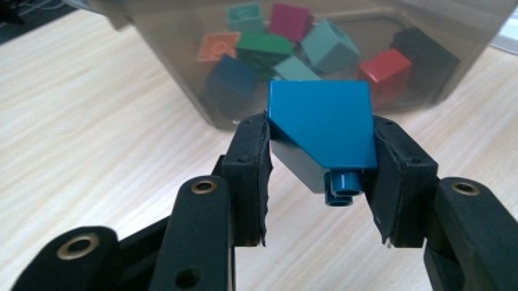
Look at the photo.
Query: To hold on to the part of the plastic box at x=350, y=10 with a single half-width crop, which side should I cut away, right or left?
Result: Left
Query: Pushing the plastic box at x=350, y=10 rightward: does that bring it nearer the image centre?
Result: No
